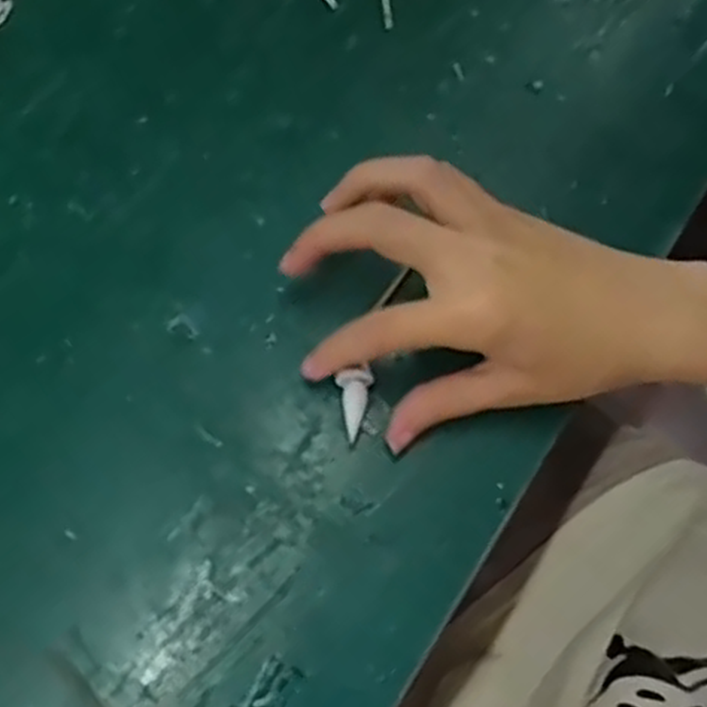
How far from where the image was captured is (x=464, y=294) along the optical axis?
0.307 meters

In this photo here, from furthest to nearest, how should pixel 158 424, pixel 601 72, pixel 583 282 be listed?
pixel 601 72 > pixel 158 424 > pixel 583 282

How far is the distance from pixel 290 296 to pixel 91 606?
14.1cm

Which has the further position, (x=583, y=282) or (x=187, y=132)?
(x=187, y=132)

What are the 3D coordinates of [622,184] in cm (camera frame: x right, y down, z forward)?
(12.0, -7.6, 38.6)

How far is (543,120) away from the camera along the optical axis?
0.391m

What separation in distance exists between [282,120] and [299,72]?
2.7 cm

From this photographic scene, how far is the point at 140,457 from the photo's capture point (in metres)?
0.350

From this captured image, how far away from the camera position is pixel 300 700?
329 millimetres

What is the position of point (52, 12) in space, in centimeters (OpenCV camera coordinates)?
(-14.2, -16.0, 39.7)

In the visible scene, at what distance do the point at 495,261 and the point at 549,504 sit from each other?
369mm

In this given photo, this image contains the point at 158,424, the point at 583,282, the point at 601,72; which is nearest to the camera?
the point at 583,282

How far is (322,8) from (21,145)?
15.4 cm

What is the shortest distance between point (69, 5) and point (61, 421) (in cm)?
19.7

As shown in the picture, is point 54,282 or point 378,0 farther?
point 378,0

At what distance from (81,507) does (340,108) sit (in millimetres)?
202

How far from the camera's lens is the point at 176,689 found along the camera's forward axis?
1.083 ft

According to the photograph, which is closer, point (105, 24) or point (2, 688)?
point (2, 688)

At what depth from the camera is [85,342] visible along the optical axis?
0.361 meters

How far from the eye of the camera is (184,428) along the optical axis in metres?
0.353

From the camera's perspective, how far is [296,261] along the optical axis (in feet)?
1.101

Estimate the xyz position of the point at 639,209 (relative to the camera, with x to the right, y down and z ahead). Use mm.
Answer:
(126, -64, 383)

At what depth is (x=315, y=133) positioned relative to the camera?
1.263 feet
